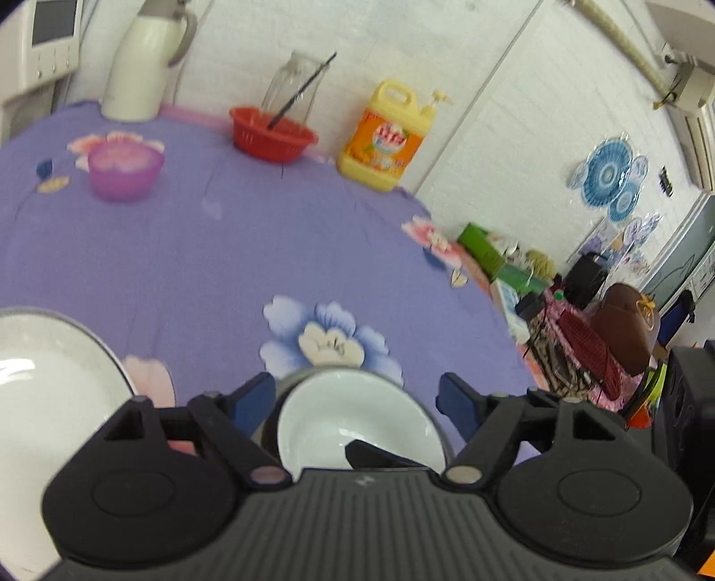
Input: Find the depth of the spot at 494,362. Use mm.
Output: 415 millimeters
Input: The spot at 464,40 is how far from the camera in mm?
Output: 582 millimeters
Input: farther from camera: the spot at 587,168 than the spot at 284,54?
Output: yes
Input: Would the spot at 200,311 be more than 400 millimeters from the camera in this shot?
Output: no
